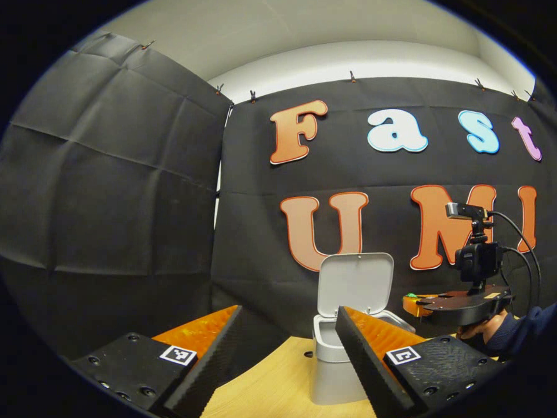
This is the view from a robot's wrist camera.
Prompt: Out of the spot at pixel (222, 66) and the spot at pixel (421, 161), which one is the farther away?
Response: the spot at pixel (222, 66)

Prompt: For this image, determine the depth of the spot at pixel (129, 277). No need to be exact.
Response: around 49 cm

Prompt: is the spot at pixel (410, 212) nearer to camera compared to the spot at pixel (232, 212)
(Y/N)
Response: Y

Prompt: Measure the straight-line distance from the spot at pixel (410, 212) to the spot at pixel (361, 293). No need to be exact.
Response: around 36 cm

